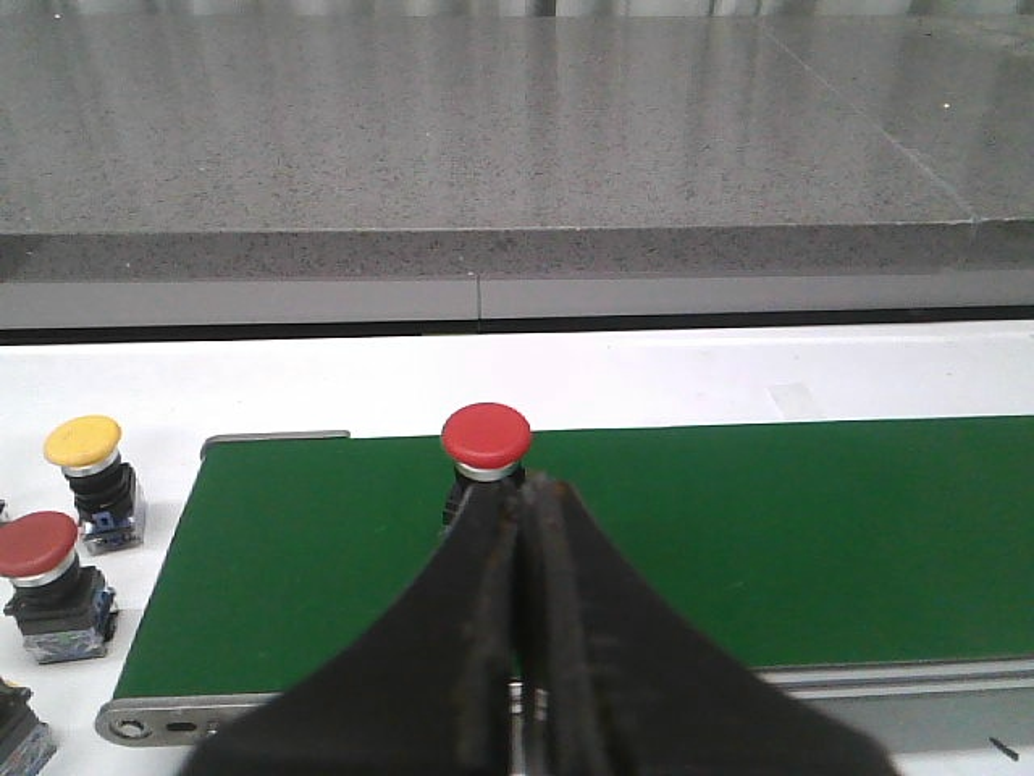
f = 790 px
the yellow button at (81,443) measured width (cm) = 3.7
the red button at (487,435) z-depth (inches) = 12.1
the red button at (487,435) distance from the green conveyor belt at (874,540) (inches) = 8.0
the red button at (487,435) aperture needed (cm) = 3.5
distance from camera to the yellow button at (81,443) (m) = 0.424
